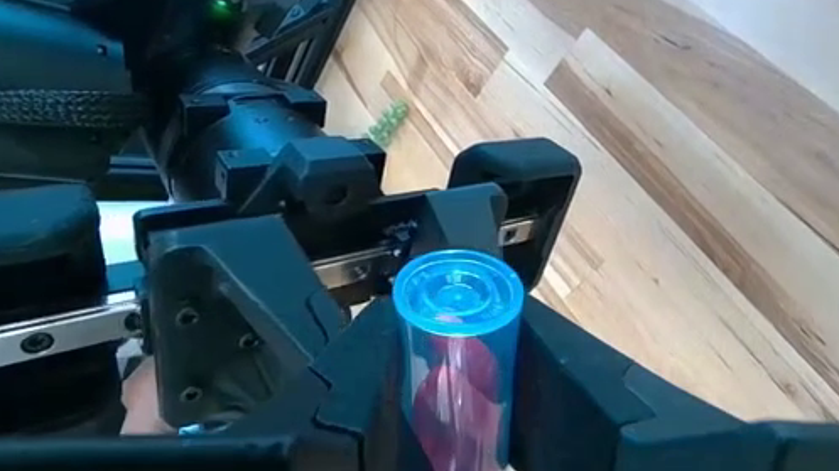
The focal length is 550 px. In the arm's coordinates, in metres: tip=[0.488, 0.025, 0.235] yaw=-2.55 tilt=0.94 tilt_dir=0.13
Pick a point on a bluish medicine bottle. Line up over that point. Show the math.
Bluish medicine bottle: at (454, 358)
Where the gripper would land: (813, 267)
Error right in the picture ≈ 0.016 m, ignoring height (the point only appears left of the landing spot because of the viewpoint)
Error up in the picture ≈ -0.003 m
Picture right, in the arm's axes = (cos(yaw), sin(yaw)) = (cos(-2.55), sin(-2.55)) = (-0.830, -0.558)
Picture up, in the arm's axes = (-sin(yaw), cos(yaw)) = (0.558, -0.830)
Move = error right × picture right + error up × picture up = 0.016 × (-0.830, -0.558) + (-0.003) × (0.558, -0.830) = (-0.015, -0.006) m
Goal = tip + move = (0.488, 0.025) + (-0.015, -0.006) = (0.473, 0.019) m
Distance to move = √((-0.015)² + (-0.006)²) = 0.016 m
Lined up before the move (within 0.02 m)? 0.016 < 0.02, so yes
